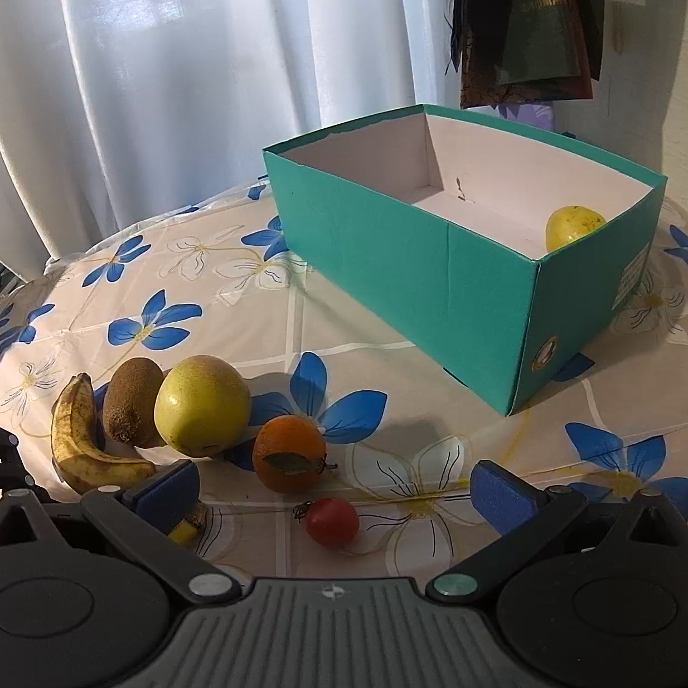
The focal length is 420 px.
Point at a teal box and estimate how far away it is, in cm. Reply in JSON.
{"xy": [512, 304], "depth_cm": 18.4}
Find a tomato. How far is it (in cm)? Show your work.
Location: (333, 520)
Endpoints: (306, 531), (357, 513)
Apparent span = sqrt((357 - 306)**2 + (531 - 513)**2) = 54 px
Real span ~ 2.7 cm
Depth = focal length * real span / apparent span = 420 * 2.7 / 54 = 21.0 cm
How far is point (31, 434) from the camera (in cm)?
29.7
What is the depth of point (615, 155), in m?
0.246
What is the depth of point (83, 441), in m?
0.245
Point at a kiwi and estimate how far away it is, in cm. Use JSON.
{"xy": [128, 405], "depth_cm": 25.2}
